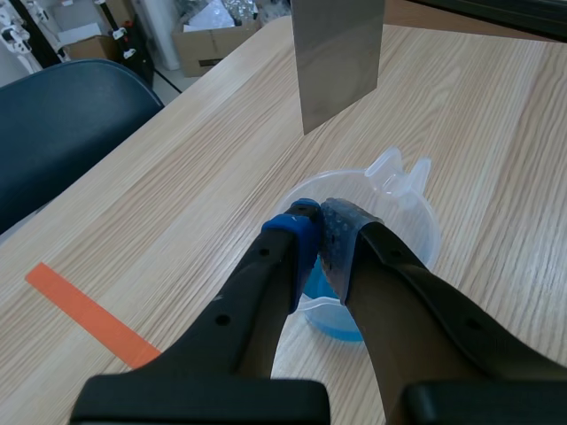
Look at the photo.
Prompt: Give the depth of the spot at (407,307) relative to the camera. Use centimetres.
Response: 7.4 cm

Prompt: Give the depth of the spot at (407,326) relative to the camera. Use centimetres.
Response: 7.4 cm

Prompt: Give the depth of the spot at (271,178) relative to the camera. Use centimetres.
Response: 35.1 cm

Prompt: Give the depth of the spot at (15,158) relative to the camera. Use centimetres.
Response: 41.5 cm

Prompt: Give the depth of the spot at (463,203) relative to the camera. Use centimetres.
Response: 29.8 cm

Prompt: Give the depth of the spot at (59,72) relative to the camera. Use centimetres.
Response: 42.9 cm

Prompt: The spot at (491,258) is how far from the camera, in centimetres?
Response: 26.3 cm

Prompt: Distance between the spot at (15,158) and the spot at (271,178) please
Use centimetres.
Response: 32.0 cm

